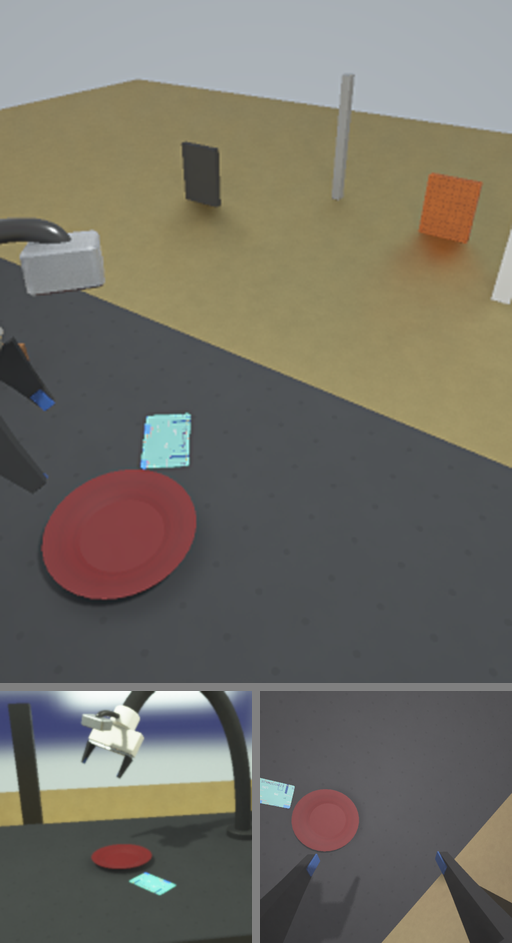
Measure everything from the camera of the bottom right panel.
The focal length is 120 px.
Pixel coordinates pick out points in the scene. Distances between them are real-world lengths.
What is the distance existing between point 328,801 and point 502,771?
2.087 feet

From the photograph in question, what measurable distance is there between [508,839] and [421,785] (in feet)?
6.117

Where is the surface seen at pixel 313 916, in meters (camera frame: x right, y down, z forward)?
(-0.178, 0.241, 0.274)

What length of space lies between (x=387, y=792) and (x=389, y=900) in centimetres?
30.8

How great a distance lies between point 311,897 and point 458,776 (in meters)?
0.556

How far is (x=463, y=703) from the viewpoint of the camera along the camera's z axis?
1.360ft

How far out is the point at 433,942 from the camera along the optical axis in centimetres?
120.5

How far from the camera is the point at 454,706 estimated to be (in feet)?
1.322

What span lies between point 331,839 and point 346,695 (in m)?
0.371

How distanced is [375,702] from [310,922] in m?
0.592

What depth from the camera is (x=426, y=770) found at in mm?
370

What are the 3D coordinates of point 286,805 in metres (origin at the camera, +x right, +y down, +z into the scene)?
(-0.231, -0.027, 0.255)

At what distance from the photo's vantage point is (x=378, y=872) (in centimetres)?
32.4

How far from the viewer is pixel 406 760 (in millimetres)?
349

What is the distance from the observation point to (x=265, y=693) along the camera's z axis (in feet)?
0.799

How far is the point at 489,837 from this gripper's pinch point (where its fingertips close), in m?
1.819

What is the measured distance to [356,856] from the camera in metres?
0.305

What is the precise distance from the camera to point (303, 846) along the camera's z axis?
0.875 feet

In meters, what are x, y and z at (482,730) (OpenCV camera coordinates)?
(0.345, -0.314, 0.441)
